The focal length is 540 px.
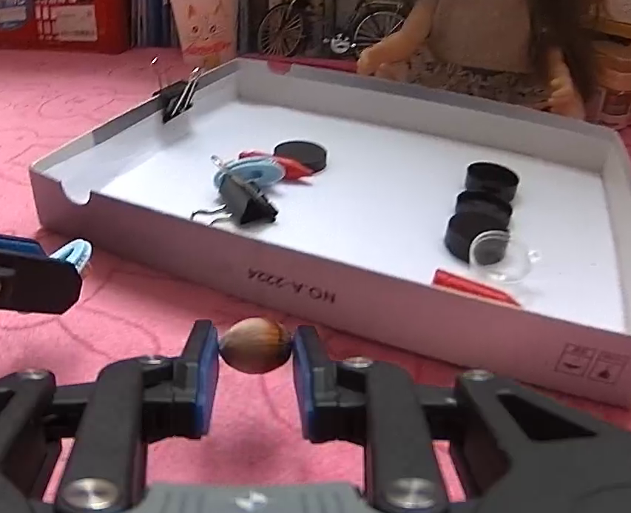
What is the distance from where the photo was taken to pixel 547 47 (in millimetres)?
402

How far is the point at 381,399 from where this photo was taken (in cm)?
8.9

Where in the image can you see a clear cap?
(508, 254)

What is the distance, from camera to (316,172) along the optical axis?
0.336 metres

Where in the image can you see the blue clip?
[75,253]

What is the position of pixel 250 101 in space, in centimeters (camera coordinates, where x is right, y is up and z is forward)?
(-5.2, 12.5, 43.1)

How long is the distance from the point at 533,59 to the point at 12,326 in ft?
1.356

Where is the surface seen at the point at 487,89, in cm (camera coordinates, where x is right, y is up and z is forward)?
(14.9, 13.8, 43.9)

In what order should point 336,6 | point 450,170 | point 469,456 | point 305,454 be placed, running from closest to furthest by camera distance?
point 469,456 → point 305,454 → point 450,170 → point 336,6

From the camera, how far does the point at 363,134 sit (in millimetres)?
387

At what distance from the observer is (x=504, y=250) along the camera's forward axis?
0.876 ft

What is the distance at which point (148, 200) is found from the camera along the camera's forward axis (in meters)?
0.297

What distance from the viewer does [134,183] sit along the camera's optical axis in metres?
0.309

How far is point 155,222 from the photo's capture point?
0.756ft

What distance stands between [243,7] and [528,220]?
41.5 cm

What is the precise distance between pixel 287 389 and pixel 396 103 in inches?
10.42

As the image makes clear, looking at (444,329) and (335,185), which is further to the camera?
(335,185)

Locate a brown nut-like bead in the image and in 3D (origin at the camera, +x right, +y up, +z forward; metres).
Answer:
(256, 346), at (-0.015, -0.023, 0.137)

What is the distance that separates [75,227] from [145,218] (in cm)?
5.2

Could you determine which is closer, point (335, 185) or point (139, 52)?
point (335, 185)
